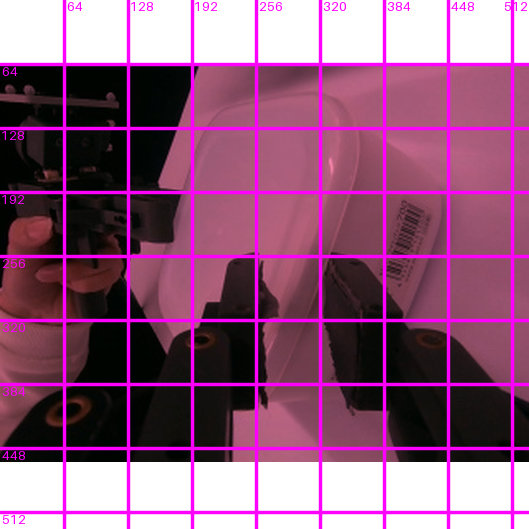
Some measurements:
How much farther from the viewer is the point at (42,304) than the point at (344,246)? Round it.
0.19 m
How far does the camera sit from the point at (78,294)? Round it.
0.28 m
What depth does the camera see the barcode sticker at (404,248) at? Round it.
0.12 m
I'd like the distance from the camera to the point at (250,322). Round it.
0.07 m
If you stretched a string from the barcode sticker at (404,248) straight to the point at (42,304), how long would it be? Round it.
0.28 m
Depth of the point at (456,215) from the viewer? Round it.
0.14 m
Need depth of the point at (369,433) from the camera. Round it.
0.15 m
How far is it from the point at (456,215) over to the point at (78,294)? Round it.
0.27 m
